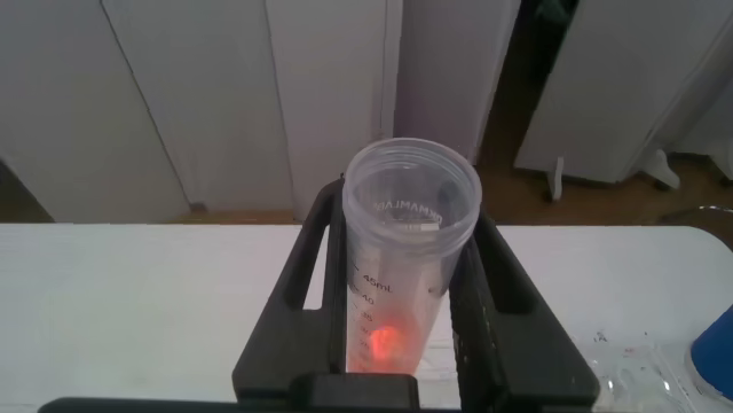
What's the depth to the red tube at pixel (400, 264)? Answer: 94 millimeters
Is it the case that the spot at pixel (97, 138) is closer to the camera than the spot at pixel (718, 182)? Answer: yes
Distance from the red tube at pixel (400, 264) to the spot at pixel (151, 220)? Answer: 1491 millimeters
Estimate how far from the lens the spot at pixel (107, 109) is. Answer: 1061 millimeters
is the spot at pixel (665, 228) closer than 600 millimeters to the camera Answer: yes
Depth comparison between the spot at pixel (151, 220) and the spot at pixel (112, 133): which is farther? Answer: the spot at pixel (151, 220)
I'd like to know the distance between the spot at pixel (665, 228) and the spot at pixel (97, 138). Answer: 1348 millimeters
